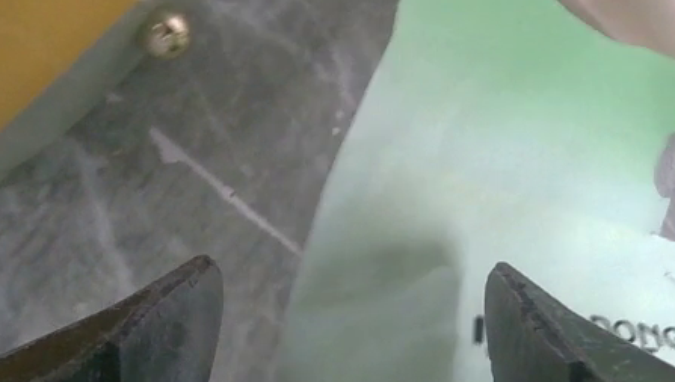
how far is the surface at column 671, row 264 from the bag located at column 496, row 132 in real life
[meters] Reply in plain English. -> Measured point to point, the bag located at column 496, row 132 and the surface at column 671, row 264 are 0.071 metres apart.
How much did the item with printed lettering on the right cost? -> I can't tell its cost, because the photo shows no price.
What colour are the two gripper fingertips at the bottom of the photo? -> The gripper fingertips are dark grey or black.
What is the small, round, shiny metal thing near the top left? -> It looks like a screw head.
